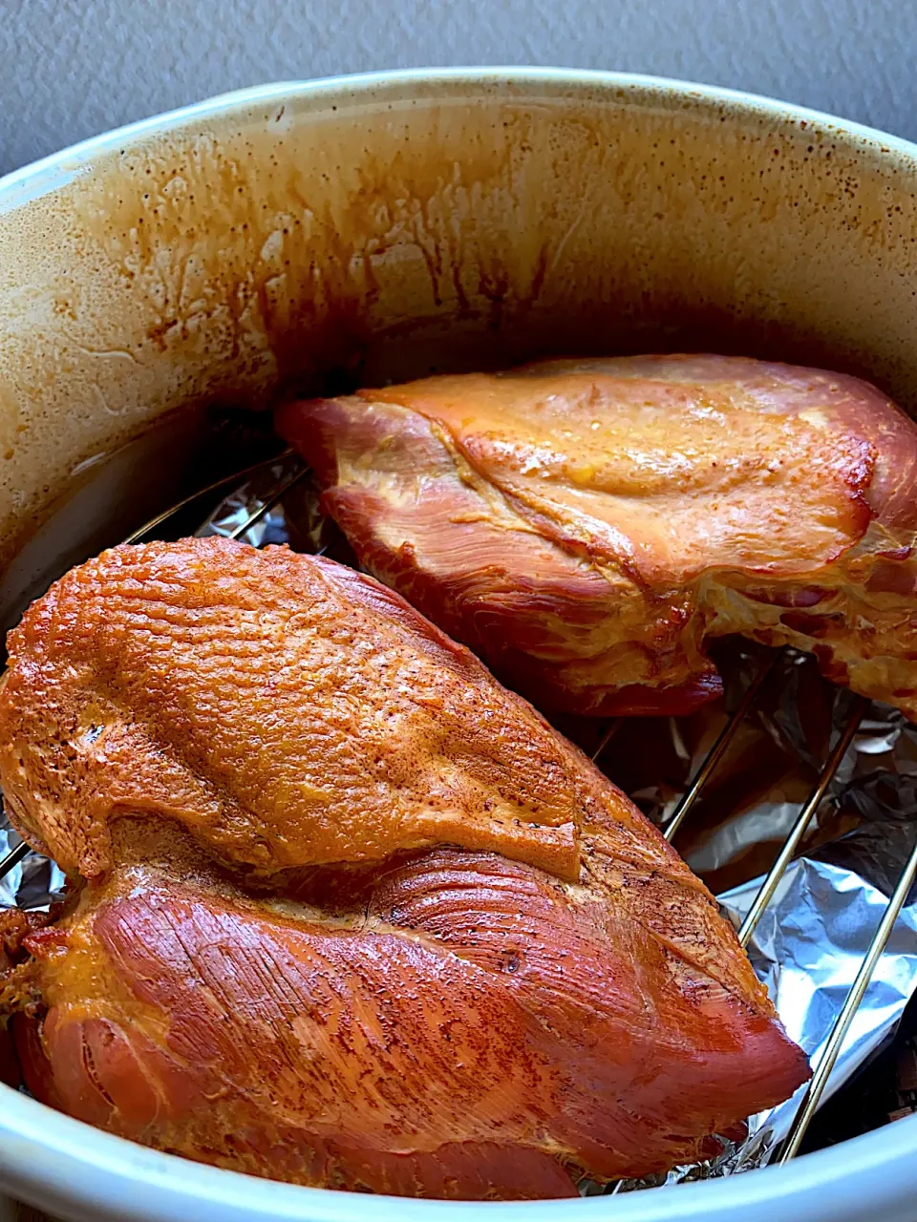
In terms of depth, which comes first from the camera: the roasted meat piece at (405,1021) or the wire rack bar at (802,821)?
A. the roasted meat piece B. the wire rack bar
A
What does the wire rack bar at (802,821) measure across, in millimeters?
3 millimeters
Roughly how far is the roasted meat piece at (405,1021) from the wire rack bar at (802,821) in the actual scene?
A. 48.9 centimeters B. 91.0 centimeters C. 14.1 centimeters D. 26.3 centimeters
C
